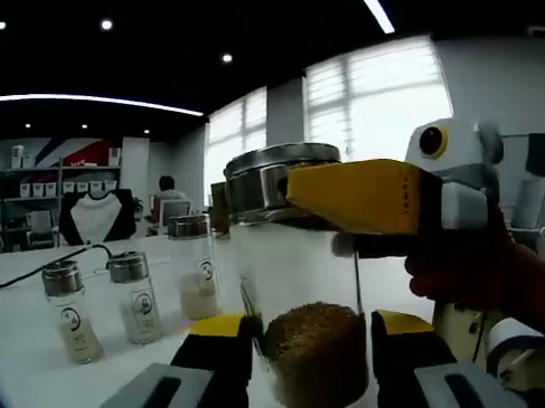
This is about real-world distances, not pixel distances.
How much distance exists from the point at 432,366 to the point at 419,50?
2820 millimetres

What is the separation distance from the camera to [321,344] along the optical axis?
0.251 feet

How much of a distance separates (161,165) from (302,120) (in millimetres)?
3758

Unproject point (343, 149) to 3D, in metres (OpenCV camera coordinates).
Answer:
(0.764, -0.613, 2.472)

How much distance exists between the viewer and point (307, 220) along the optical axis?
8.1 cm

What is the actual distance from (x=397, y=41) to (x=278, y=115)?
1825mm

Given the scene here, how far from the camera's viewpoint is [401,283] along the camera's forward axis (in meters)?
0.305

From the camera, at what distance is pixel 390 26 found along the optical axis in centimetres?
157.9

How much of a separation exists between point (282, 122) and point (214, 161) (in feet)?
5.473

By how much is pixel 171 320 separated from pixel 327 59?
3121 millimetres

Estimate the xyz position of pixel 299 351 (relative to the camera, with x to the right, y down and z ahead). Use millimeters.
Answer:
(8, 55, 76)

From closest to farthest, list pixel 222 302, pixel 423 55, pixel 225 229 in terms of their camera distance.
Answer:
pixel 222 302 < pixel 225 229 < pixel 423 55

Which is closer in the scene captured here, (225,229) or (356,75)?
(225,229)

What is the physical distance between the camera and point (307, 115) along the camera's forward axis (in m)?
2.766

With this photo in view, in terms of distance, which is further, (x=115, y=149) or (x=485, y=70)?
(x=115, y=149)

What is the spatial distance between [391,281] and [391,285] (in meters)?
0.020

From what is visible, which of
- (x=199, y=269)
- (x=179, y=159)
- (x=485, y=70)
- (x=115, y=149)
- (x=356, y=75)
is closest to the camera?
(x=199, y=269)

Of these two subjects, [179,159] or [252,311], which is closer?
[252,311]

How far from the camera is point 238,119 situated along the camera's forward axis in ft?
12.140

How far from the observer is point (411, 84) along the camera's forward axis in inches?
74.45

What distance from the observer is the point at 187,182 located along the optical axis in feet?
15.672

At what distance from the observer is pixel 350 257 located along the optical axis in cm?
8.9

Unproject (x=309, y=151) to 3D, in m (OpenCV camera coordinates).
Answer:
(0.013, -0.018, 0.080)
